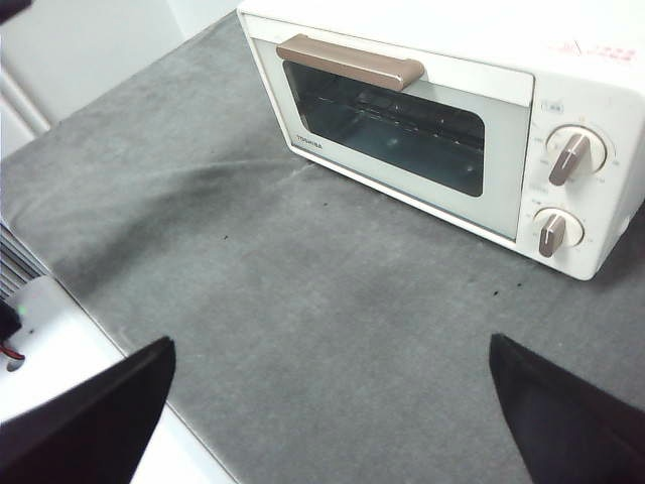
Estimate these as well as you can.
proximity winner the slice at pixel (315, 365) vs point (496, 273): Can't see any slice.
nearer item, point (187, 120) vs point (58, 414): Point (58, 414).
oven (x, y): (454, 61)
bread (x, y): Not in this picture.
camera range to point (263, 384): 15.7 in.
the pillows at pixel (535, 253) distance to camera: Not in frame.
